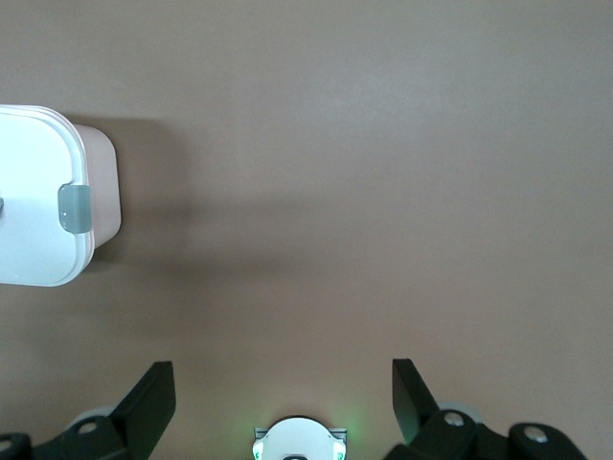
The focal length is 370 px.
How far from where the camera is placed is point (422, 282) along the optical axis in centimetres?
66.8

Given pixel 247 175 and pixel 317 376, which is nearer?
pixel 247 175

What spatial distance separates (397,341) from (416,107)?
42.0 centimetres

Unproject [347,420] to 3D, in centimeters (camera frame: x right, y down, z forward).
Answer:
(7.7, 38.0, 74.2)

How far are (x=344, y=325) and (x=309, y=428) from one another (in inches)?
8.78

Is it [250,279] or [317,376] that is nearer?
[250,279]

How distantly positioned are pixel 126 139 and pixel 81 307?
333mm

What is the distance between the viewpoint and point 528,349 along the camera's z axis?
693mm

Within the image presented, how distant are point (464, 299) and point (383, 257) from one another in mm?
170

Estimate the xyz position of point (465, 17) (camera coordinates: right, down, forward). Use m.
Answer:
(0.242, -0.328, 0.564)

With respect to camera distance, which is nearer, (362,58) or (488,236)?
(362,58)

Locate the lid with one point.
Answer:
[30,191]

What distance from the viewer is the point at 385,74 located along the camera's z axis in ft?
1.925

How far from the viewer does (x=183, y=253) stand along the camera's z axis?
0.667 metres

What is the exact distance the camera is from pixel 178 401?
74.2 centimetres

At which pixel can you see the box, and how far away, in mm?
(101, 187), 558 mm

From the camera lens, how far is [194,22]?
575 millimetres

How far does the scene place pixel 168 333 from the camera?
0.707 m

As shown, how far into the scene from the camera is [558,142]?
60.4 cm
